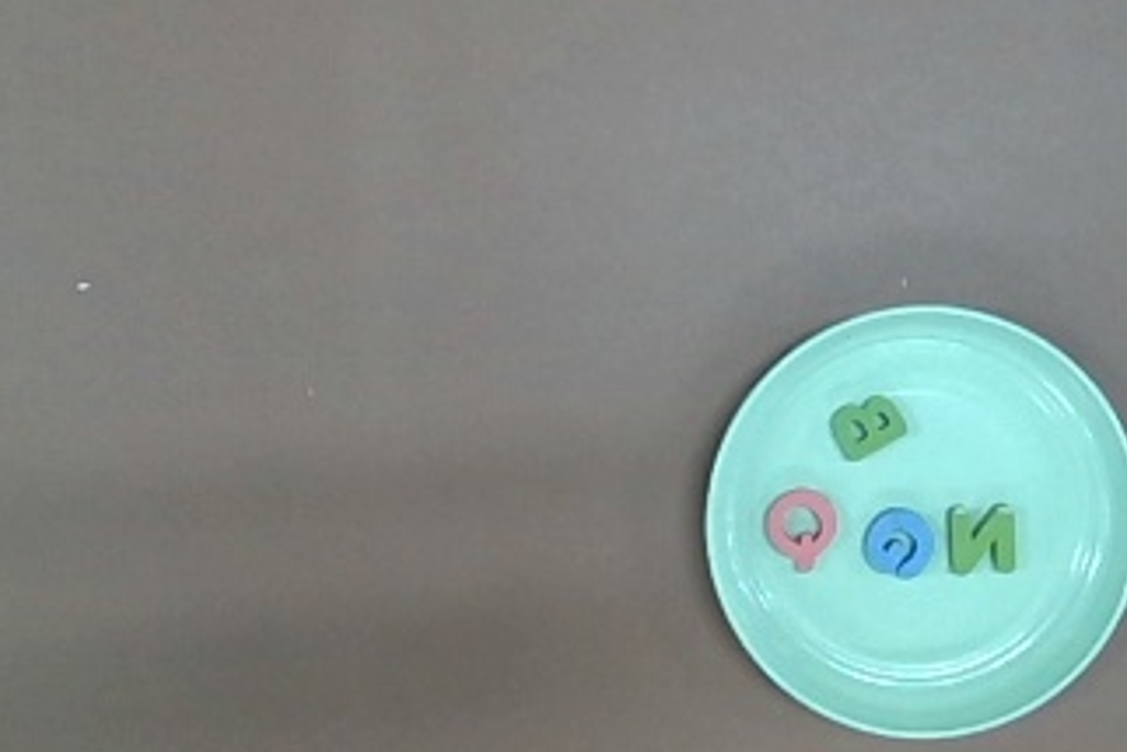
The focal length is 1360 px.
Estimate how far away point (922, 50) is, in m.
0.629
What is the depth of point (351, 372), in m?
0.640
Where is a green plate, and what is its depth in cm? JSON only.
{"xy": [925, 519], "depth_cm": 62.8}
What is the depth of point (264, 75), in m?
0.636
